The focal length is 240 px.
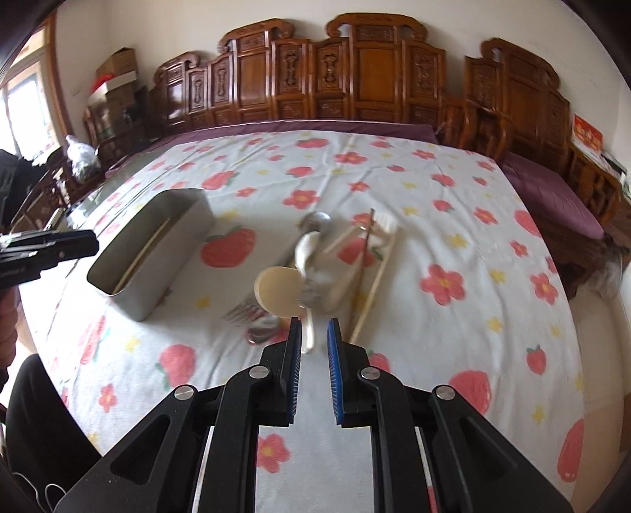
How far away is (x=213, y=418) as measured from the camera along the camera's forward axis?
2.51 inches

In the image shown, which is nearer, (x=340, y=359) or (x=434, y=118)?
(x=340, y=359)

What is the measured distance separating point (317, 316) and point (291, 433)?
113 millimetres

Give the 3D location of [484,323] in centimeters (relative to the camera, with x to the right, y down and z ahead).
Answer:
(17.9, 6.0, 20.4)

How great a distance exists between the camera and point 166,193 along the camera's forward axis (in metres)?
0.346

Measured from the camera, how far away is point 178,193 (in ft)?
1.135

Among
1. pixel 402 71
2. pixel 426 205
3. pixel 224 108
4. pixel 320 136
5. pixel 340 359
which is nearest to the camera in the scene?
pixel 340 359

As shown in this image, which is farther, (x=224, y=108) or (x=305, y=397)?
(x=224, y=108)

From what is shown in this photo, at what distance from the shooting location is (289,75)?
3.359ft

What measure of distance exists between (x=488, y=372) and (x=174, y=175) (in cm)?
71.7

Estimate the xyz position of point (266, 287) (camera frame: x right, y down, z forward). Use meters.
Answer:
(-0.044, 0.019, 0.221)

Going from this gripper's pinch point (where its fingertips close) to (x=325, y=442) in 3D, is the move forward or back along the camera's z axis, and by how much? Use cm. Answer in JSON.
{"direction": "forward", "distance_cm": 2.4}

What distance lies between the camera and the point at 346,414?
0.065 metres

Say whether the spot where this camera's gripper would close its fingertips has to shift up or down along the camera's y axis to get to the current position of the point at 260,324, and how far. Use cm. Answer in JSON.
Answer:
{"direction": "down", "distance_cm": 2.1}

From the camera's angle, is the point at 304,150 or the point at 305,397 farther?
the point at 304,150

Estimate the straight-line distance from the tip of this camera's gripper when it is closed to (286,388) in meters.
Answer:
0.056

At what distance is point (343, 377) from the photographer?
0.078 metres

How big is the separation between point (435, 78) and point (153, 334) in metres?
1.386

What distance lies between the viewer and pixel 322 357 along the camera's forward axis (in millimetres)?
204

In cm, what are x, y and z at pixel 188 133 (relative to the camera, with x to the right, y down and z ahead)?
(-86.0, -91.0, 132.4)

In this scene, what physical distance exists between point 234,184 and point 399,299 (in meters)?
0.365

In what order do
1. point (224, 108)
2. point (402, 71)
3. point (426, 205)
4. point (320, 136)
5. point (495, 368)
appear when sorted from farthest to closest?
point (224, 108)
point (402, 71)
point (320, 136)
point (426, 205)
point (495, 368)

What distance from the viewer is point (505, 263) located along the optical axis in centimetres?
25.3

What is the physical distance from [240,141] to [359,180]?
1.406 feet

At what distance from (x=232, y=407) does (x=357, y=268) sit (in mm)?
219

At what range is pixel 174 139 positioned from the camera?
4.208 feet

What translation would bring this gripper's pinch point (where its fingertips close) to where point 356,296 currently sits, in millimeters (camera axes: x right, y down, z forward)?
(42, -5, 114)
